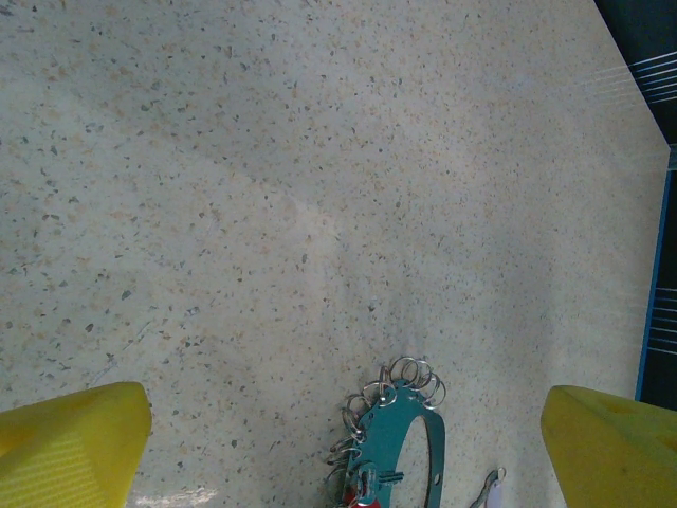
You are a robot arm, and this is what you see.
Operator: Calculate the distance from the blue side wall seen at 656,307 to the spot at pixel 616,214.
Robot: 298 millimetres
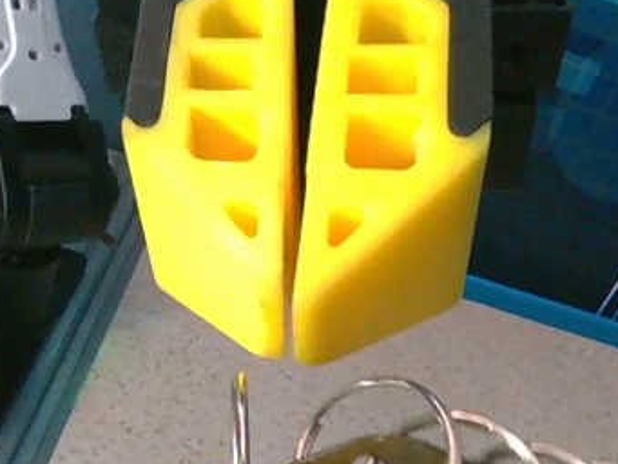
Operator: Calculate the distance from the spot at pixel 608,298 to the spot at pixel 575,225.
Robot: 101 millimetres
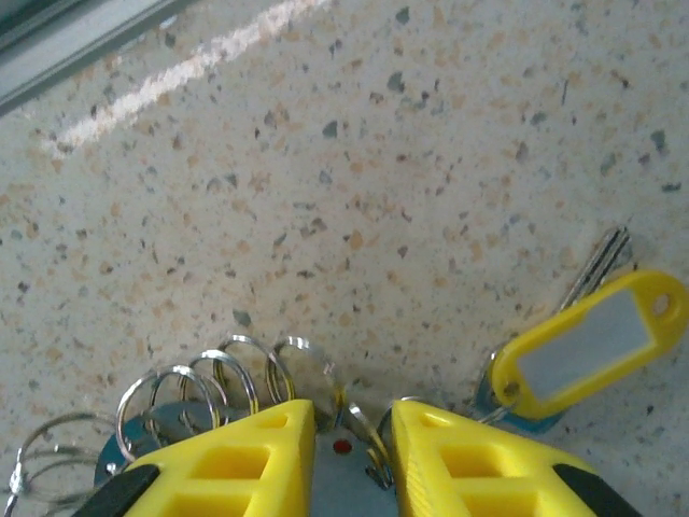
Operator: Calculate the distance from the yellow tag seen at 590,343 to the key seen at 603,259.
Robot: 21 millimetres
